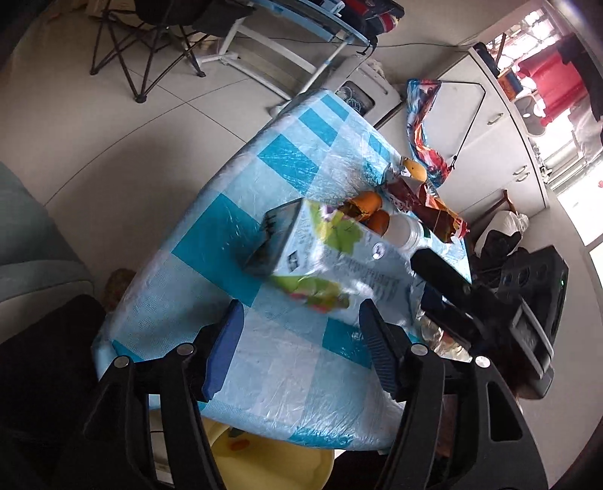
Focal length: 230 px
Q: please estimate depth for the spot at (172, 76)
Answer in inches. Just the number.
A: 28.5
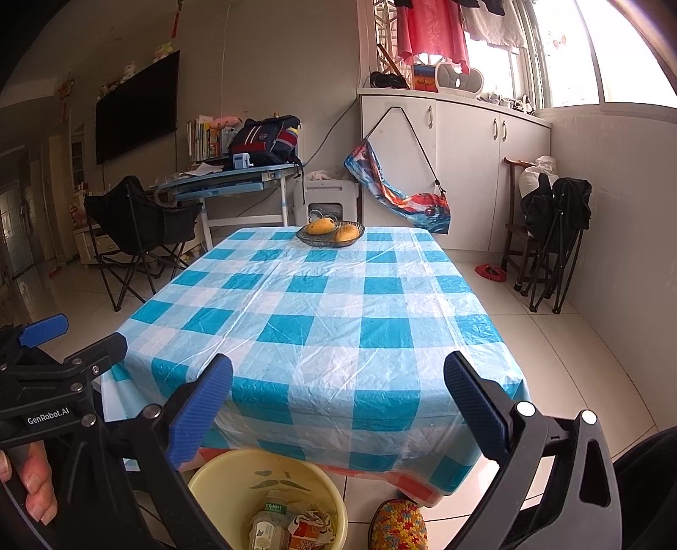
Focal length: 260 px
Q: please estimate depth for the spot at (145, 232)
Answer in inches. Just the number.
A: 33.8
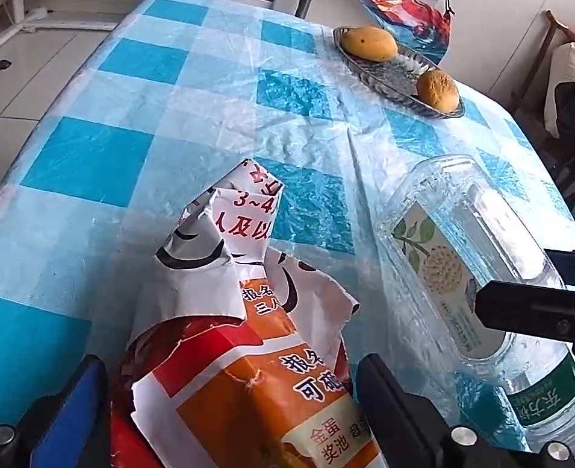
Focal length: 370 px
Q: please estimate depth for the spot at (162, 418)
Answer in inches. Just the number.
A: 3.2
